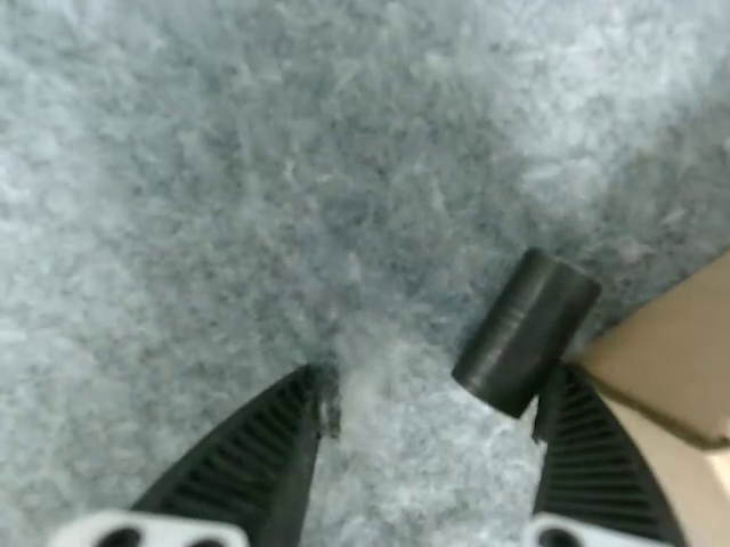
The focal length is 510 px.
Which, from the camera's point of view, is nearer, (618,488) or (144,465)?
(618,488)

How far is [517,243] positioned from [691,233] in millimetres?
42

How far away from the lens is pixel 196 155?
109 millimetres

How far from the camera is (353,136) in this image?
11.1cm

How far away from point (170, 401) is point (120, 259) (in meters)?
0.033

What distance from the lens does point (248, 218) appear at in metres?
0.111

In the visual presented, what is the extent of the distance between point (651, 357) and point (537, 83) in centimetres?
6.2

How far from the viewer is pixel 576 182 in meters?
0.116

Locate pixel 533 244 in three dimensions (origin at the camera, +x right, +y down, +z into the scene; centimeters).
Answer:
(3.5, -0.7, 11.7)

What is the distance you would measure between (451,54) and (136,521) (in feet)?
0.336

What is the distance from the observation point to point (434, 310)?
4.59 inches

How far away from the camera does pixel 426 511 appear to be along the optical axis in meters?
0.122

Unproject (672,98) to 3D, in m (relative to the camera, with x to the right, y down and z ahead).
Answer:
(0.066, -0.039, 0.116)

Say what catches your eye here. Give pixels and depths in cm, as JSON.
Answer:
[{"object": "black sleeve", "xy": [527, 331], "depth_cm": 10.8}]

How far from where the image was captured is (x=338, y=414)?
4.64 inches

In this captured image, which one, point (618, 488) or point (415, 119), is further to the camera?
point (415, 119)

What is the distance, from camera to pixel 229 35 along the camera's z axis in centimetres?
10.6
